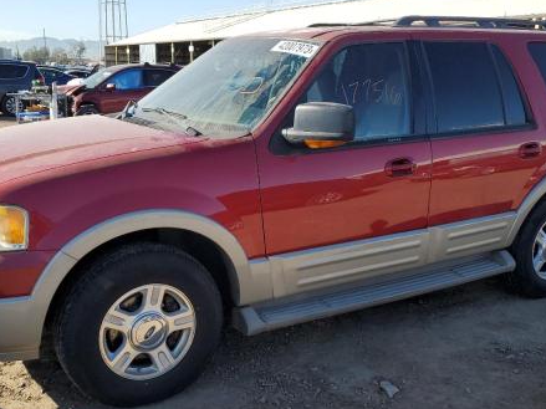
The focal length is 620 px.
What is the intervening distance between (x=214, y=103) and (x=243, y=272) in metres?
1.08

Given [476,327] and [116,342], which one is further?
[476,327]

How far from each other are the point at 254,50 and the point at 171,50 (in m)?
44.0

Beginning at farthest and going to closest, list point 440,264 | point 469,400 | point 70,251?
point 440,264
point 469,400
point 70,251

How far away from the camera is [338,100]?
361 centimetres

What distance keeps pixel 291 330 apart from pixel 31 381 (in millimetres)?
1626

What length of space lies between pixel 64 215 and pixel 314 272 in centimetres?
140

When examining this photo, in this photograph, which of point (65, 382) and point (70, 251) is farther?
point (65, 382)

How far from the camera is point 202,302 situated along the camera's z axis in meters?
3.20

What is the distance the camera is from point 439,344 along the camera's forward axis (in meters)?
3.96

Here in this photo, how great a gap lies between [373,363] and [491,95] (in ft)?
6.47

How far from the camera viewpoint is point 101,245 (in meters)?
3.02

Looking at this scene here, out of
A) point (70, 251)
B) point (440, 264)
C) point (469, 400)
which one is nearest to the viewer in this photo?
point (70, 251)

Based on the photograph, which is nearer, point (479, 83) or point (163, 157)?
point (163, 157)

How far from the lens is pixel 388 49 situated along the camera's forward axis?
3.83 m

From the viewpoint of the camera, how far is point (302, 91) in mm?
3441

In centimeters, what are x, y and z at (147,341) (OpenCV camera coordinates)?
(-63, 69, 311)

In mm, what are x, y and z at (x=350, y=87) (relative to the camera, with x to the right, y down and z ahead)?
(452, -684, 3663)

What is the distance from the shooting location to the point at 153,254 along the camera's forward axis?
10.00 ft

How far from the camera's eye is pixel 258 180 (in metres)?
3.23

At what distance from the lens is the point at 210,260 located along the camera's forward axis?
3.46 m

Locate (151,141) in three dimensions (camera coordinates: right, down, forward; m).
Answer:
(-0.64, -0.33, 3.27)

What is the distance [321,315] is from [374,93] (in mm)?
1356
